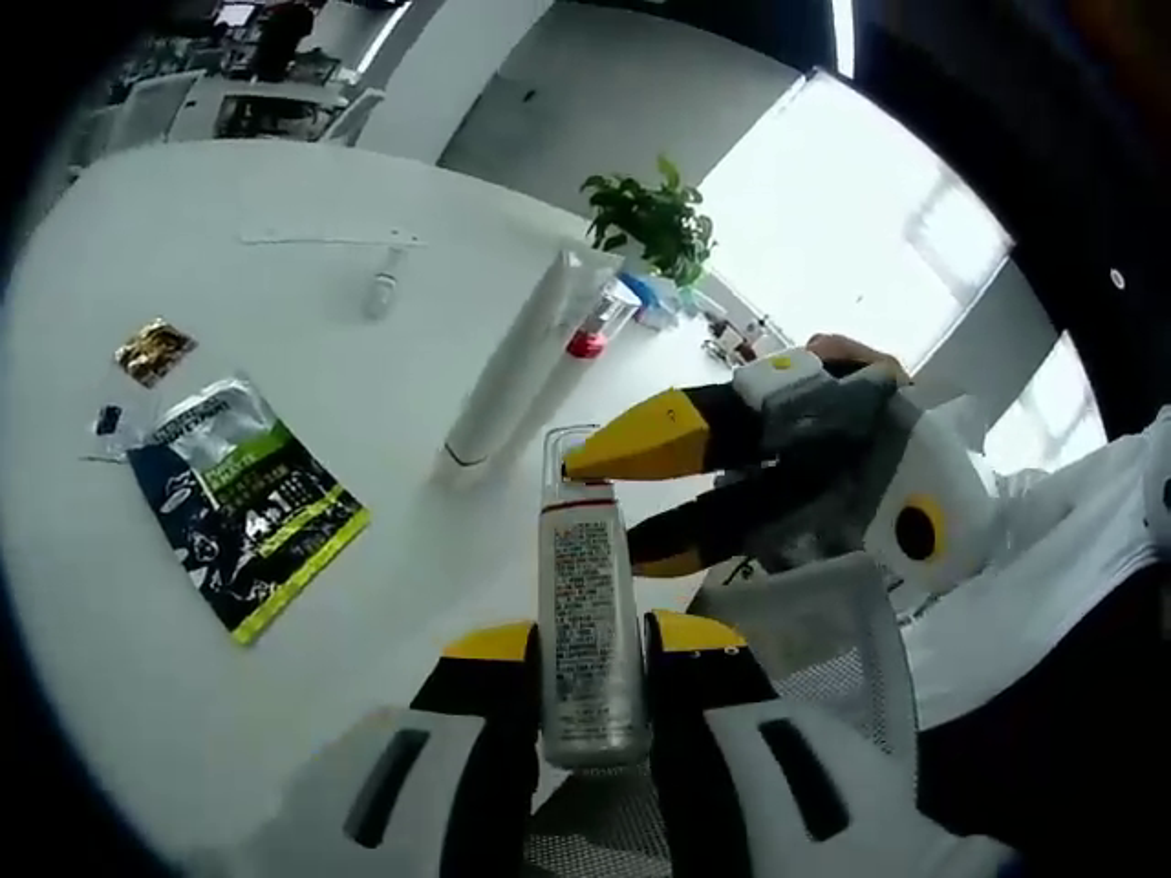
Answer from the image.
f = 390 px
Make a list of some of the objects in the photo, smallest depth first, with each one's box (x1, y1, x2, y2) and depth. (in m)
- white tube: [439, 243, 620, 483]; 0.174 m
- small clear bottle: [364, 245, 404, 322]; 0.323 m
- green potted plant: [580, 155, 714, 287]; 0.869 m

